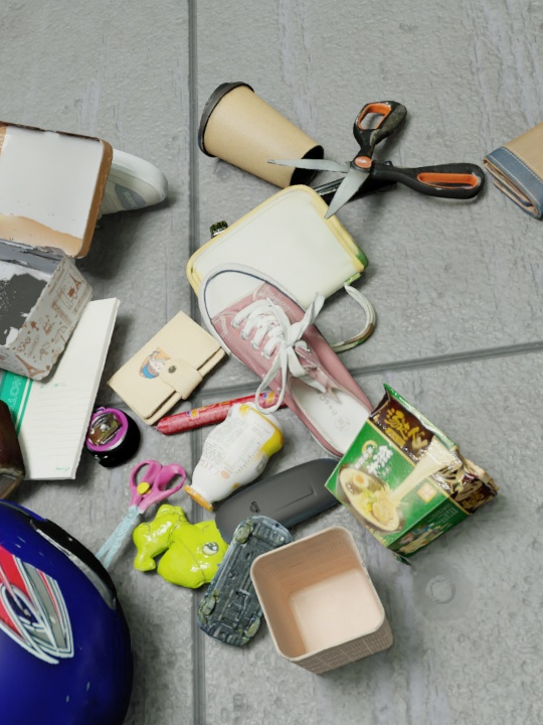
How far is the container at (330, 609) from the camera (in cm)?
77.8
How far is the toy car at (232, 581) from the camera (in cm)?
83.7
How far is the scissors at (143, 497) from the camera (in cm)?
90.6
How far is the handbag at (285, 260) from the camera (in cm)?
96.7
